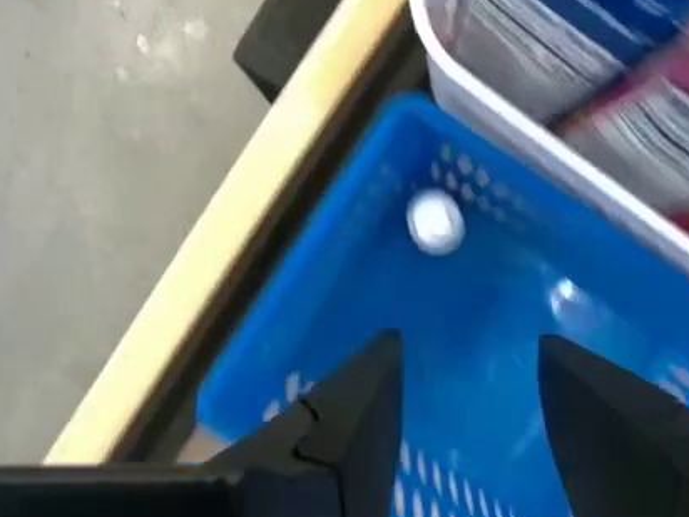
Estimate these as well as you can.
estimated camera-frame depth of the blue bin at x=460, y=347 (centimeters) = 20
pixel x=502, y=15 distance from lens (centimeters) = 11
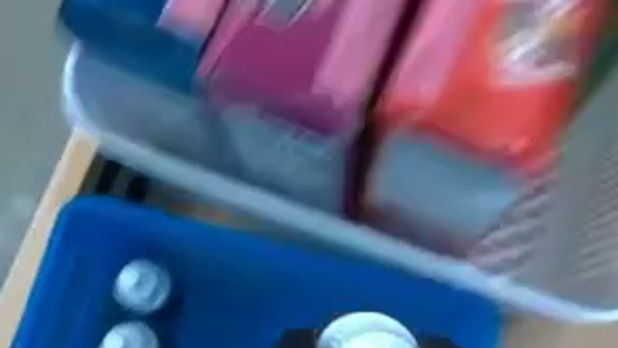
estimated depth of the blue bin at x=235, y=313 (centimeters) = 27
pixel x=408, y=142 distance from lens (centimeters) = 17
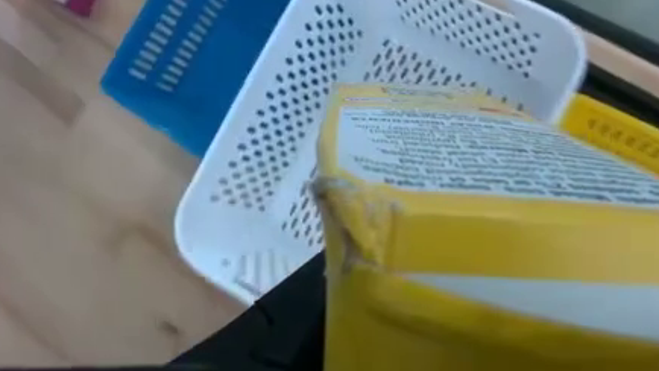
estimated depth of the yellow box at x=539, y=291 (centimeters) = 5
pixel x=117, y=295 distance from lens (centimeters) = 38
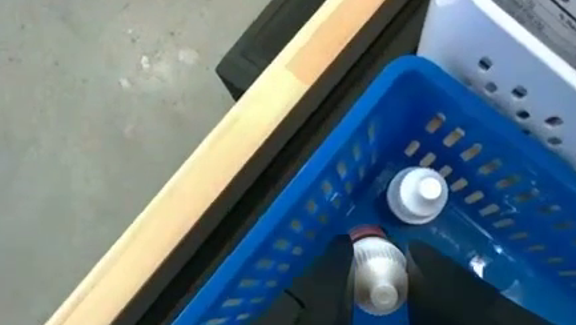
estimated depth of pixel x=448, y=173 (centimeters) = 14
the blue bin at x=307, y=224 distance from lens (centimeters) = 13
